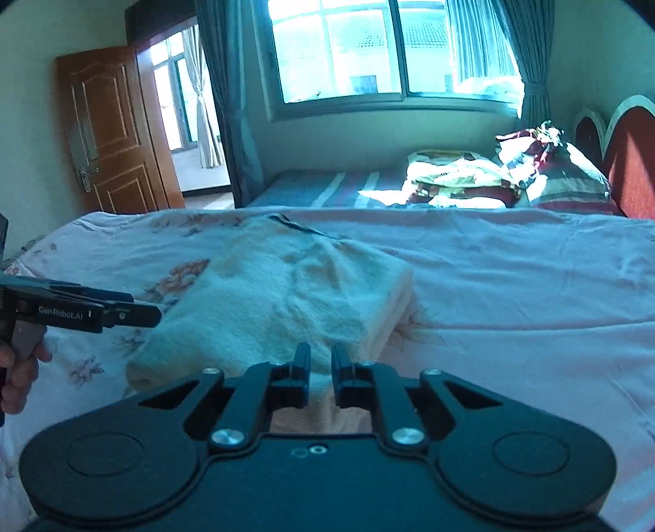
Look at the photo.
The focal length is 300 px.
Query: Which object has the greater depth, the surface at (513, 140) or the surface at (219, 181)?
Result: the surface at (219, 181)
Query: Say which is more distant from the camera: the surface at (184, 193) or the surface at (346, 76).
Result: the surface at (184, 193)
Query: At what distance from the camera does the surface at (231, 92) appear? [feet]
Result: 5.4 feet
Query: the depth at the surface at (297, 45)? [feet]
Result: 5.4 feet
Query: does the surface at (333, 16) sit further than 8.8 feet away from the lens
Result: no
